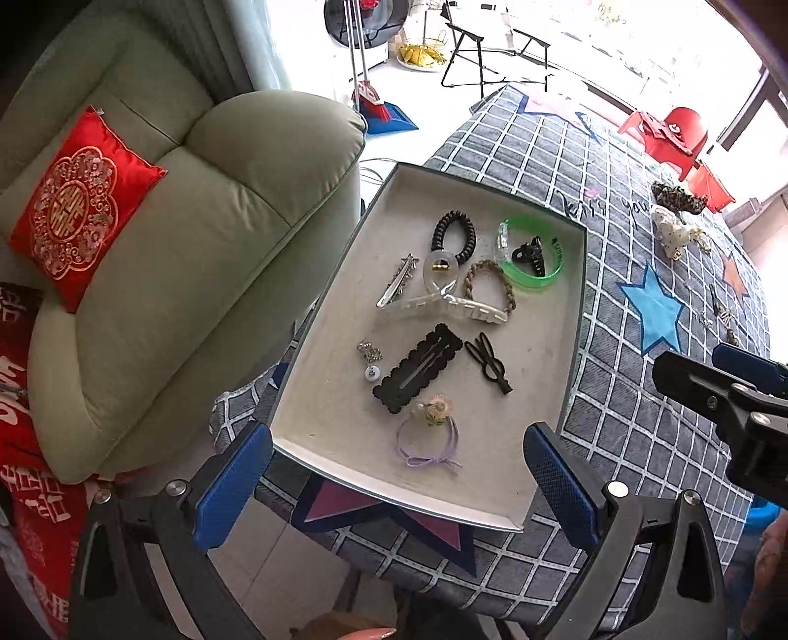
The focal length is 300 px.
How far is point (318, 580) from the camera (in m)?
0.64
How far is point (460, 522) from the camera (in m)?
0.18
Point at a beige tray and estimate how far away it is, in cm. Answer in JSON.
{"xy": [329, 423], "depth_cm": 23.8}
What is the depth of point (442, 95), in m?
1.22
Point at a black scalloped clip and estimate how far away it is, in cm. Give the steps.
Location: (433, 352)
Endpoints: (383, 403), (453, 333)
Apparent span = √((453 − 383)² + (403 − 333)²) = 99 px
Physical span ≈ 8.0 cm
Distance = focal length × physical span ÷ apparent span = 300 × 8.0 ÷ 99 = 24.2 cm
